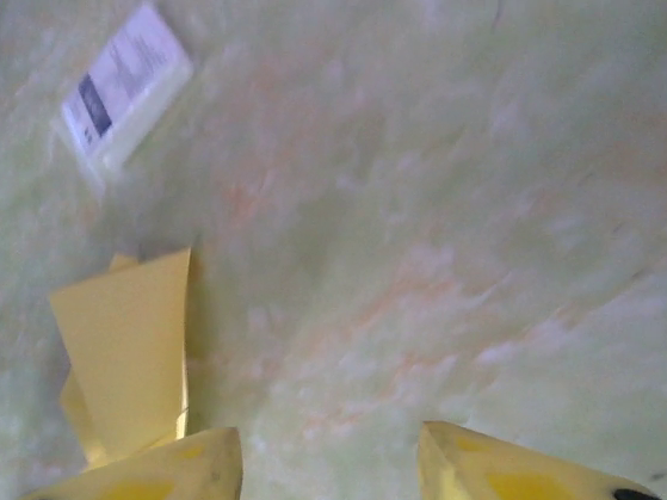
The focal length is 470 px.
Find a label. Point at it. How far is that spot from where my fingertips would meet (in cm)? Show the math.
Where the fingertips would meet: at (329, 447), depth ≈ 9.3 cm
Label: at (143, 49), depth ≈ 30.0 cm
Ahead = object depth - fingertip depth = 30.0 - 9.3 = 20.7 cm
Right of the fingertips ≈ -11.7 cm
Down from the fingertips ≈ -17.7 cm
Straight-line distance = sqrt(ahead^2 + right^2 + down^2) = sqrt(20.7^2 + (-11.7)^2 + (-17.7)^2) = 29.6 cm
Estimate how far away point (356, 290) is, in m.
0.230
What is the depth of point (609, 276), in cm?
17.7
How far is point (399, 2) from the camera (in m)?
0.234
